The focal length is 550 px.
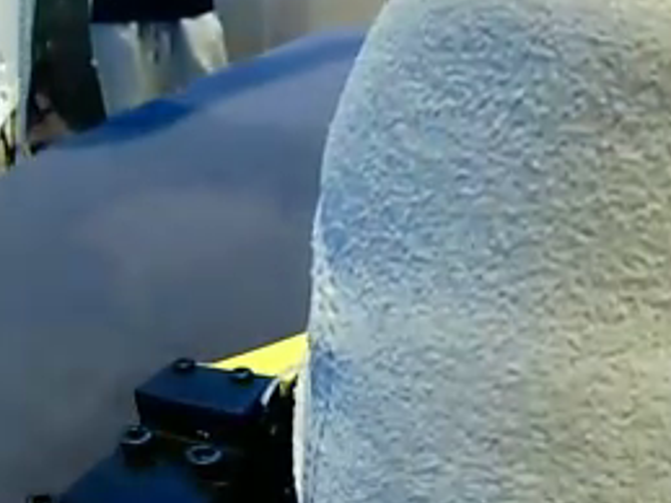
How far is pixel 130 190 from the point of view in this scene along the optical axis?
0.305 meters

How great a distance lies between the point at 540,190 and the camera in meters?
0.056

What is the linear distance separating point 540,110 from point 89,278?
0.719 ft

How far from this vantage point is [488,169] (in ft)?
0.192

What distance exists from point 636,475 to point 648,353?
15 mm

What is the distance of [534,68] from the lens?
0.056 meters

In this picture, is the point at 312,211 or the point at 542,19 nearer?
the point at 542,19

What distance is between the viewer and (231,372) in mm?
104

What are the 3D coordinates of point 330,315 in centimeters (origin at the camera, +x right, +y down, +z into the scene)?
(-0.1, 0.8, 7.2)

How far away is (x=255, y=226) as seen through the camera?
265 millimetres

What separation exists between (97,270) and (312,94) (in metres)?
0.308

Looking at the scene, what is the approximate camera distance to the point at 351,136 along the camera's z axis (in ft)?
0.229

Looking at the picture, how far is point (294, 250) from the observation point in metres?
0.245

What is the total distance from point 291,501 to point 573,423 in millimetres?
62

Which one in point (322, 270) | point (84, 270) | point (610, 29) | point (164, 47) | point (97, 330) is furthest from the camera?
point (164, 47)

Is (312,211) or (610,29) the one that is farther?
(312,211)

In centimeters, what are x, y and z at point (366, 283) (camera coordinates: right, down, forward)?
(0.4, 0.4, 6.7)

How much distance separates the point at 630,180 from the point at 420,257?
0.084 ft

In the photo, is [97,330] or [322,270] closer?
[322,270]

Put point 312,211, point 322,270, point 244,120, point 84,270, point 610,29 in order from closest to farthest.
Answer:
point 610,29, point 322,270, point 84,270, point 312,211, point 244,120

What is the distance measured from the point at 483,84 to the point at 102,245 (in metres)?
0.234

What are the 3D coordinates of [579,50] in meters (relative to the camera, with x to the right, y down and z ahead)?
(0.027, -0.022, 0.053)

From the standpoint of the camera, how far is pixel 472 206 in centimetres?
5.9
